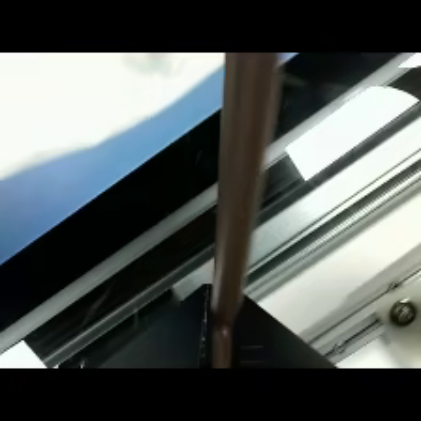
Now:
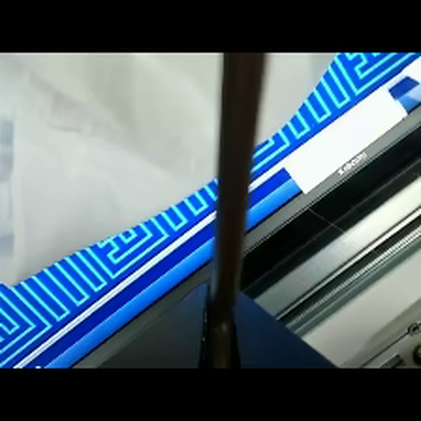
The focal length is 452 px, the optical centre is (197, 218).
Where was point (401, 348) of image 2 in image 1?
[378, 307]
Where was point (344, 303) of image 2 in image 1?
[320, 259]
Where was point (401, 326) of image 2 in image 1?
[378, 284]
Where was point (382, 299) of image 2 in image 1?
[359, 256]
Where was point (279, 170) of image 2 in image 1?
hidden
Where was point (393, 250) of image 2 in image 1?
[373, 204]
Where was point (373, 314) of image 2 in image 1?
[349, 272]
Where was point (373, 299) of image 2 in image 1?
[350, 256]
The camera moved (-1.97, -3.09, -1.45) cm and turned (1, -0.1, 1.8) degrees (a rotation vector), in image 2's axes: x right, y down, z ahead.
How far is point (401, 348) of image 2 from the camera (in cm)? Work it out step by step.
In image 1: (378, 307)
Lens distortion: small
Without the rotation = (378, 307) rotated by (-1, 0.1, -1.8) degrees = (382, 310)
Shift in y = 310 - 348 = -38 px
Pixels from centre = 310 - 218 = 92 px
Depth = (focal length * move down - pixels from centre * move ahead) / shift = (452 * (-3.09) - 92 * (-1.45)) / (-38) = (-1396.68 - (-133.4)) / (-38) = -1263.28 / (-38) = 33.2 cm
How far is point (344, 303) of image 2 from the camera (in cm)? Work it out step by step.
In image 1: (320, 259)
Lens distortion: small
Without the rotation = (320, 259) rotated by (-1, 0.1, -1.8) degrees = (322, 263)
Shift in y = 263 - 303 = -40 px
Pixels from centre = 263 - 218 = 45 px
Depth = (focal length * move down - pixels from centre * move ahead) / shift = (452 * (-3.09) - 45 * (-1.45)) / (-40) = (-1396.68 - (-65.25)) / (-40) = -1331.43 / (-40) = 33.3 cm
